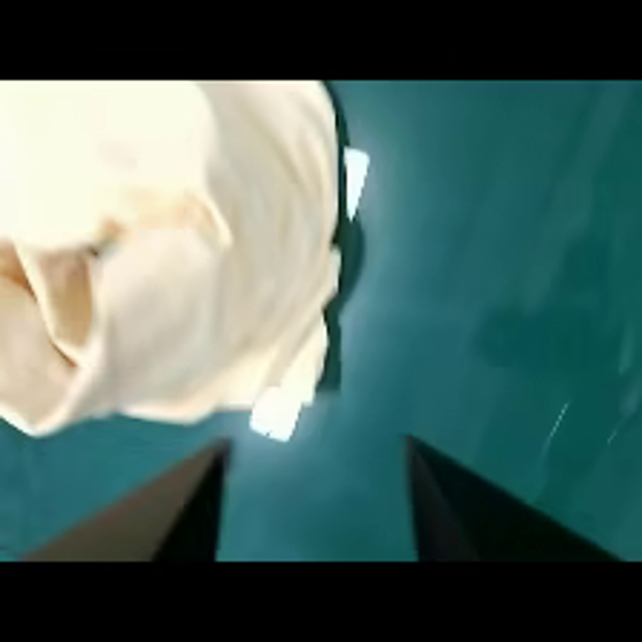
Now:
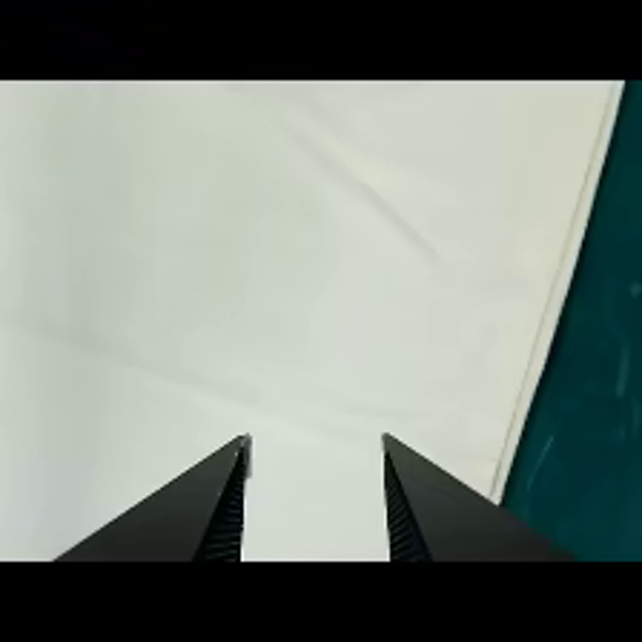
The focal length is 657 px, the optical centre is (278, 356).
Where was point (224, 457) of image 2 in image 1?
on the gripper
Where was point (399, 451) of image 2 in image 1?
on the gripper
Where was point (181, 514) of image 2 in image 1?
on the gripper
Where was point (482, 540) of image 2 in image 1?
on the gripper
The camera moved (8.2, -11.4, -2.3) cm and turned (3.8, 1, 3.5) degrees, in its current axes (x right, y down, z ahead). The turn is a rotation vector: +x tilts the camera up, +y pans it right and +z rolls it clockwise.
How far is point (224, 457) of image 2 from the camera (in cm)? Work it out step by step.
Match in image 1: it moves with the camera, so can't triangulate
Depth by eye ≈ 15.2 cm
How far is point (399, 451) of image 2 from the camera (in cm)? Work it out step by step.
Match in image 1: it moves with the camera, so can't triangulate
Depth by eye ≈ 15.6 cm
